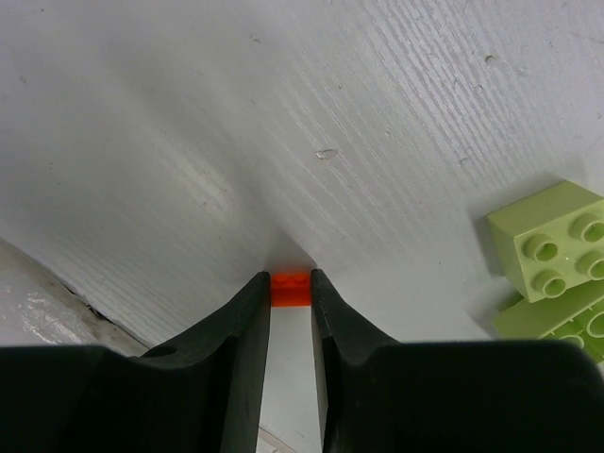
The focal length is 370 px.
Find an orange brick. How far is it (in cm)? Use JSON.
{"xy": [291, 289], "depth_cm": 14.4}
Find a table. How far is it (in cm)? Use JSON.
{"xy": [377, 113], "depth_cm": 12.3}
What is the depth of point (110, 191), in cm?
13.2
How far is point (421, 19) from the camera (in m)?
0.111
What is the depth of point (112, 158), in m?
0.127
